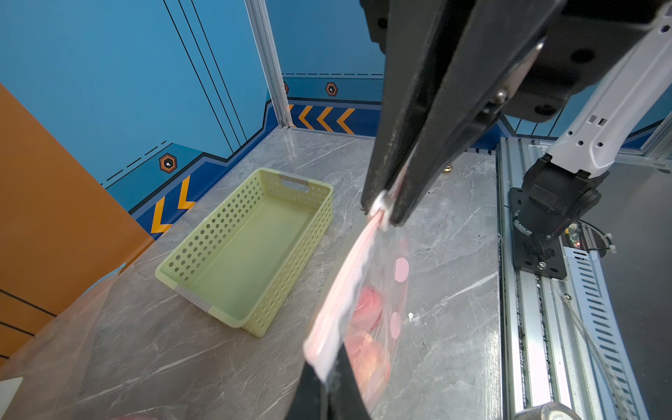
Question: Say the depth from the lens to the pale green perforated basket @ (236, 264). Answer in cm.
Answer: Its depth is about 48.3 cm.

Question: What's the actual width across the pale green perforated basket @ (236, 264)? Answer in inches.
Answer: About 8.6 in, judging by the image.

